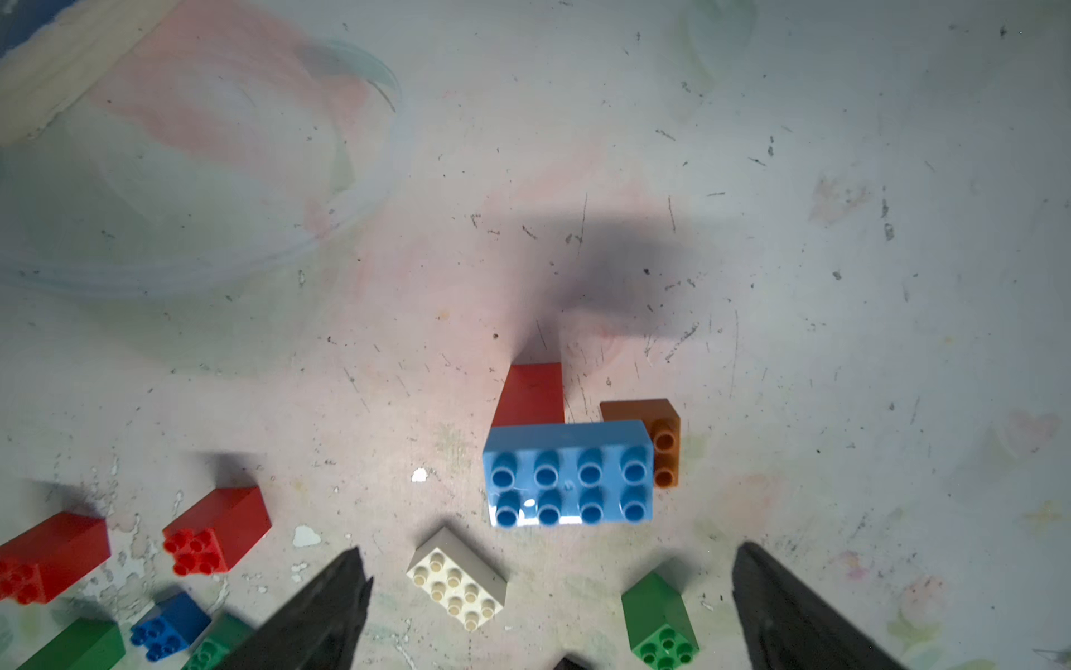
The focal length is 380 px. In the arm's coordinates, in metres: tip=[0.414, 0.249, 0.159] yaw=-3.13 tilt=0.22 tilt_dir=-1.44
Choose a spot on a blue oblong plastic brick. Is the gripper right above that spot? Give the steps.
Blue oblong plastic brick: at (611, 448)
Where the gripper would land: (546, 459)
Offset right in the picture ≈ 0.024 m
Offset up in the picture ≈ 0.004 m
Picture right, in the arm's axes = (cos(yaw), sin(yaw)) = (cos(-3.13), sin(-3.13)) = (-1.000, -0.012)
Picture up, in the arm's axes = (-sin(yaw), cos(yaw)) = (0.012, -1.000)
Move = offset right · picture right + offset up · picture up = 0.024 · (-1.000, -0.012) + 0.004 · (0.012, -1.000) = (-0.024, -0.004) m
Goal = tip + move = (0.414, 0.249) + (-0.024, -0.004) = (0.390, 0.245) m
Distance to move = √((-0.024)² + (-0.004)²) = 0.024 m
Lined up (within 0.02 m)? 0.024 ≥ 0.02, so no
